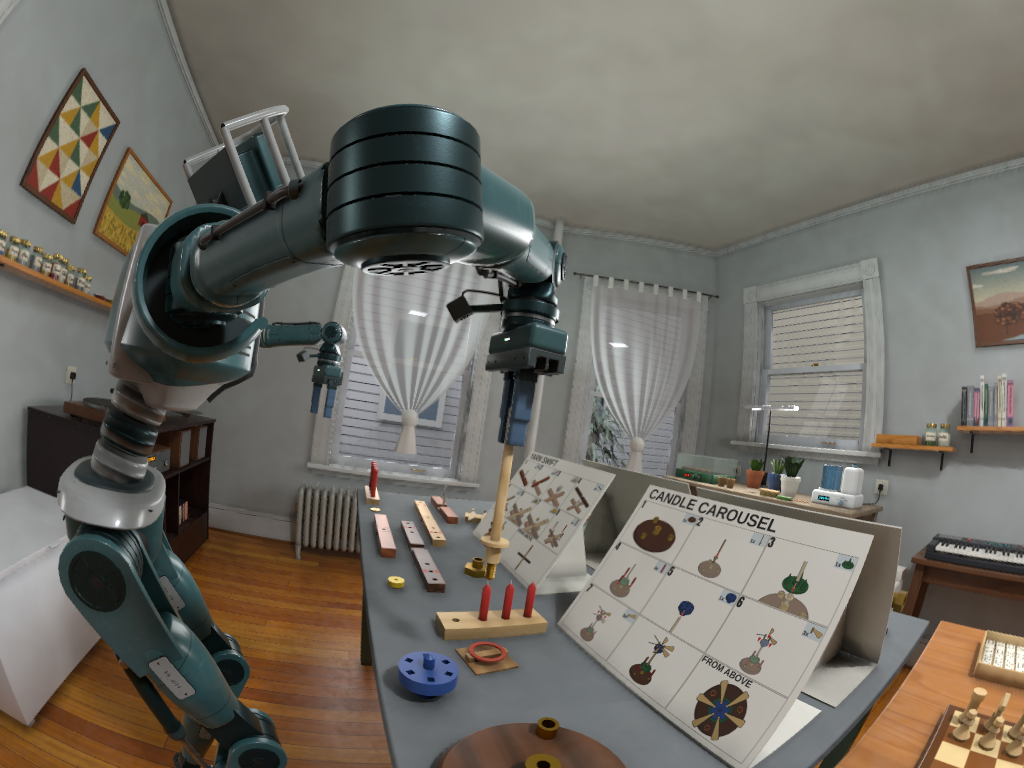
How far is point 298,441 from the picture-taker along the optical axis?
8.240 feet

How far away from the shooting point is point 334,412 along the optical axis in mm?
2594

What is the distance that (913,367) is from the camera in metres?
1.523

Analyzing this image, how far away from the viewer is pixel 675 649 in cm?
43.5

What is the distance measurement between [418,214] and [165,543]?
33.93 inches

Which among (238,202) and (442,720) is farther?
(238,202)

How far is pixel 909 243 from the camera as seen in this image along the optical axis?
5.039ft

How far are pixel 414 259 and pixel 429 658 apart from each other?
1.423 ft

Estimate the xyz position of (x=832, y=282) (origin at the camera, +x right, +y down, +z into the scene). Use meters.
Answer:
(2.087, -0.661, 2.071)

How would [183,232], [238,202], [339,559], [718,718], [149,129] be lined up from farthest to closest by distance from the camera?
[339,559]
[149,129]
[238,202]
[183,232]
[718,718]

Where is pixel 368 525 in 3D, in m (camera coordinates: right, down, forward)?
(-0.394, 0.388, 1.043)

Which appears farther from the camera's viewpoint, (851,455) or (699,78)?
(851,455)

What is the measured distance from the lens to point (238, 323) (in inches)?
16.71

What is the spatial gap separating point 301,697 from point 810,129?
336.1 cm

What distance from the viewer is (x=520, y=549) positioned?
90.4 centimetres

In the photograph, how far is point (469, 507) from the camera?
1491 millimetres

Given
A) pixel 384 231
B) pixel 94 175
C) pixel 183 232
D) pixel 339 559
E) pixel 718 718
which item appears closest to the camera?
pixel 384 231

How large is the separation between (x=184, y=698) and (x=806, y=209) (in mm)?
3488

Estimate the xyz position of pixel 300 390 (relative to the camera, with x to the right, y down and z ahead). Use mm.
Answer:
(-1420, 44, 2528)

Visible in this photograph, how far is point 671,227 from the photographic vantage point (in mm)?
2945

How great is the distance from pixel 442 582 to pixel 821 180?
281.6 cm

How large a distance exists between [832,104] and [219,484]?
421.5 cm

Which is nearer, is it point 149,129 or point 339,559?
point 149,129
